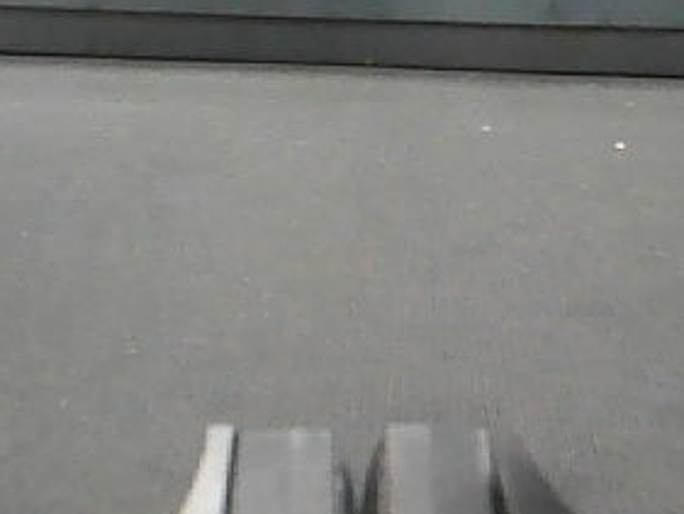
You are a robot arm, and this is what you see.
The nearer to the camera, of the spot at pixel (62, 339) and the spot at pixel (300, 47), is the spot at pixel (62, 339).
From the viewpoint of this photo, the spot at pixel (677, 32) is 957 millimeters away.
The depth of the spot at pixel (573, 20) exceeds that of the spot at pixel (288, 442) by 849 millimeters.
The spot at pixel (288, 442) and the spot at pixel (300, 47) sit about 905 millimeters from each other.
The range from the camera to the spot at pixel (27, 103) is 880 millimeters.
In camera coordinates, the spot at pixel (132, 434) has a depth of 450 millimeters.
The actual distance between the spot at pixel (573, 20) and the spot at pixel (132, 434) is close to 628 millimeters.
